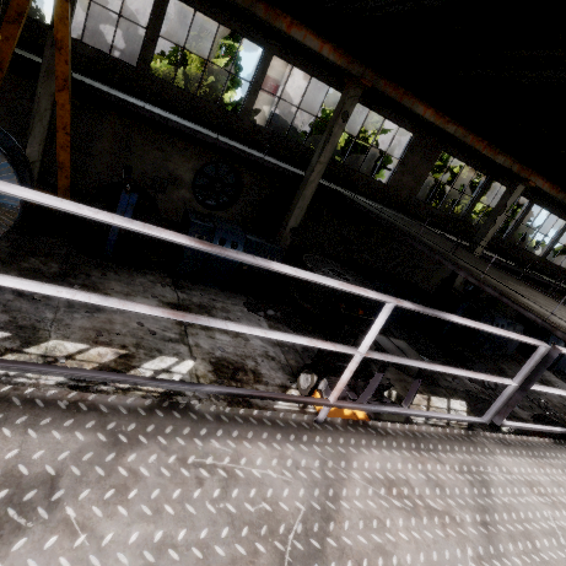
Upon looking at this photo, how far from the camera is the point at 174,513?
3.65 feet

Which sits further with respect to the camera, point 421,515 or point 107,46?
point 107,46

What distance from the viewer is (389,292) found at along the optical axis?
15659 mm

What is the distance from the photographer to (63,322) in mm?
7882

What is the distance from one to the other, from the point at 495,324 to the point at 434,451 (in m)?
19.3

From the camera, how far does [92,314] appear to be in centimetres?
853

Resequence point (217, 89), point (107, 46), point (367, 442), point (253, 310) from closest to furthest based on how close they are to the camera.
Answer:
point (367, 442)
point (253, 310)
point (217, 89)
point (107, 46)

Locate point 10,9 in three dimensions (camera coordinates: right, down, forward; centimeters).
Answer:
(-630, -631, 880)

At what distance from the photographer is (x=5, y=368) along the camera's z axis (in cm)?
114

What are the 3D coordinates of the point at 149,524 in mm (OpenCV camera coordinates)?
(-367, 660, 1052)

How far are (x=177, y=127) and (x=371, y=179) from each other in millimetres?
10036

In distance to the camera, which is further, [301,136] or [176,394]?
[301,136]

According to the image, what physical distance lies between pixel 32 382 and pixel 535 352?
22.8 ft

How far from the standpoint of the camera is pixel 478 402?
13365 mm

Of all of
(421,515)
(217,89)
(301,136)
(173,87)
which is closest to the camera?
(421,515)

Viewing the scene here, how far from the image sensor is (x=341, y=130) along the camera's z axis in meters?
14.4

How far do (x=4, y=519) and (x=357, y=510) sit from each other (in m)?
1.11

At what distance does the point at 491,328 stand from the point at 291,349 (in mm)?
9486

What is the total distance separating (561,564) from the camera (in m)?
1.68

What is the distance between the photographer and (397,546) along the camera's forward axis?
4.49 feet

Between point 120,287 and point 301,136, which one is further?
point 301,136

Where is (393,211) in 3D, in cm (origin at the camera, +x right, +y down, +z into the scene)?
(521, -338, 1897)

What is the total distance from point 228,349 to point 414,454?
8.14 m
